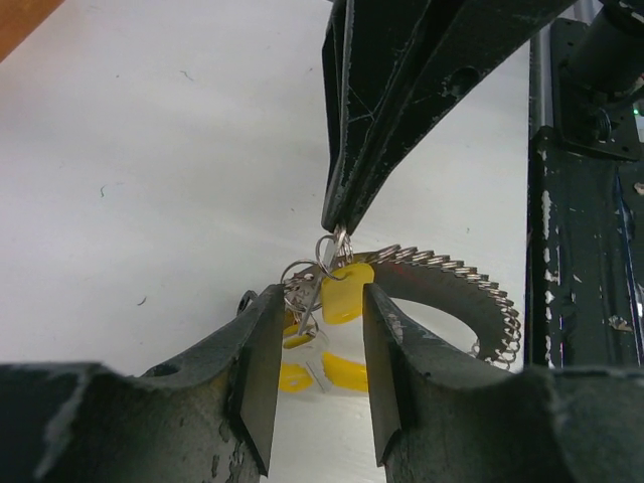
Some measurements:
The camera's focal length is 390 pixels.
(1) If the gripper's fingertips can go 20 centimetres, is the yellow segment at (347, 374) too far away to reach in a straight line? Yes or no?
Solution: no
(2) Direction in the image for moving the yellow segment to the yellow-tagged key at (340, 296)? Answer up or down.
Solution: up
